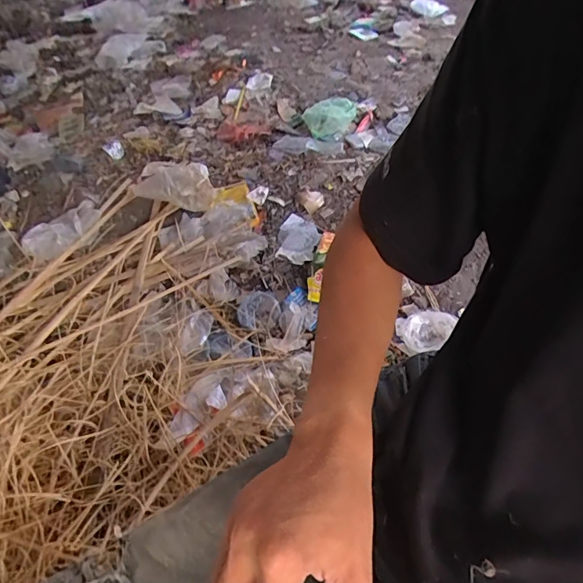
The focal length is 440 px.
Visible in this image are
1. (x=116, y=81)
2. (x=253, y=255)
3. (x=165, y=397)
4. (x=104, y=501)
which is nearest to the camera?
(x=104, y=501)

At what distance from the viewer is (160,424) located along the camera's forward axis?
2.442ft

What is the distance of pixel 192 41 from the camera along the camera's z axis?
1.816 meters

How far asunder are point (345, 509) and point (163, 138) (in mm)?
1267

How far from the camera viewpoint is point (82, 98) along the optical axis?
1.461 meters

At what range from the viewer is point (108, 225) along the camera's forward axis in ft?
3.481

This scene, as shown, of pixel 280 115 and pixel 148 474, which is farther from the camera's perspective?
pixel 280 115

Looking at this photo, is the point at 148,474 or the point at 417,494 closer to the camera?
the point at 417,494

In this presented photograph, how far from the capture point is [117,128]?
137.1 centimetres

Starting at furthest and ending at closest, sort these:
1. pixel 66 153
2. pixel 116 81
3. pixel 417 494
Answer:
1. pixel 116 81
2. pixel 66 153
3. pixel 417 494

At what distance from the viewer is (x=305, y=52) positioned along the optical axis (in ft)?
5.346

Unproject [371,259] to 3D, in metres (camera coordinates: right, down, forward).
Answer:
(0.073, -0.029, 0.396)

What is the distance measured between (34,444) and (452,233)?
2.394ft

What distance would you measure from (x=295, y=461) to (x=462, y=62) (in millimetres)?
280

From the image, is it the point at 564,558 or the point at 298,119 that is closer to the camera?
the point at 564,558

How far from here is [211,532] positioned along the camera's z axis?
0.413 m

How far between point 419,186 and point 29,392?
31.60 inches

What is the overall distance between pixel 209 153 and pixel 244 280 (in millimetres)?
496

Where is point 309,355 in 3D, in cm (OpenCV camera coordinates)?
(3.4, 12.3, 83.9)

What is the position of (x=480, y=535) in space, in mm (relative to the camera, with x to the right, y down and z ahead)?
(142, 183, 328)

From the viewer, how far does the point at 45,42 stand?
159.0cm

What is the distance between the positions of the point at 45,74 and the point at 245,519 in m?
1.770

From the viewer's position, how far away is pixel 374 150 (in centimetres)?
118.3
